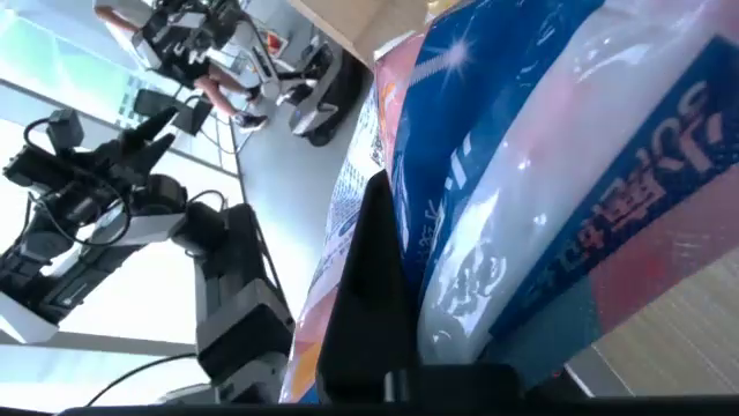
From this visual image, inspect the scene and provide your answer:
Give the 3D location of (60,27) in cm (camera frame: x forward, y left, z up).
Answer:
(327.2, 270.9, 156.1)

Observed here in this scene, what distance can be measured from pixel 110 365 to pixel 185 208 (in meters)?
1.362

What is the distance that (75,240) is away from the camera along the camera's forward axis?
0.564 metres

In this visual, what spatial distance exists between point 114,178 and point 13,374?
1443mm

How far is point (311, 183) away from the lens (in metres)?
2.307

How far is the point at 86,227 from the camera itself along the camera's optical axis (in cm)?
57.9

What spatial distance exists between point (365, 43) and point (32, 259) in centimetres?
79.3

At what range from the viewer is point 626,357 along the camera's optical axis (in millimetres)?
346

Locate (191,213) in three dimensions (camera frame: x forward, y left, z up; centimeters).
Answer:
(61.5, 29.2, -1.3)

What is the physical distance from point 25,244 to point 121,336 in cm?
130.4

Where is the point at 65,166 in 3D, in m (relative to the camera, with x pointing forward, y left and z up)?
(0.514, 0.420, 0.053)

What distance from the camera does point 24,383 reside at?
1.411 m

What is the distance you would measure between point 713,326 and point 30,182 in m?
0.777

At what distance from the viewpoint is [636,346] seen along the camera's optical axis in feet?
1.127

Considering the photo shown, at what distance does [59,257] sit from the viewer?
592 mm

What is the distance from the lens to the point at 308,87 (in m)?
2.102

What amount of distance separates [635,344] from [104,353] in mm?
1818

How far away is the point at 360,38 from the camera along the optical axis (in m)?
0.932
